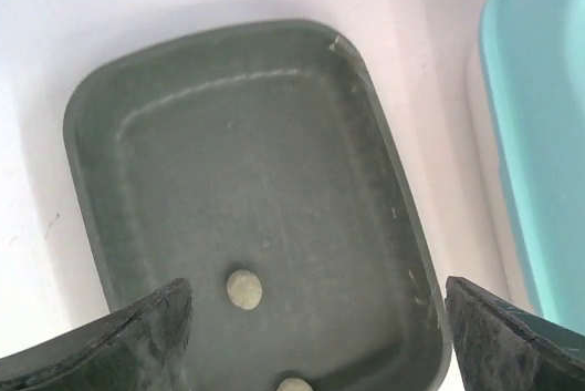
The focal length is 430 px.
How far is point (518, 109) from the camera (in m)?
0.342
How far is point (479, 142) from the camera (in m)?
0.425
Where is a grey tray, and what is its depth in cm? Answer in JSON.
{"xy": [230, 150], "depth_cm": 40.9}
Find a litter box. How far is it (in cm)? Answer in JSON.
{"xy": [545, 131], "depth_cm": 32.2}
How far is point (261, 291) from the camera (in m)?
0.388
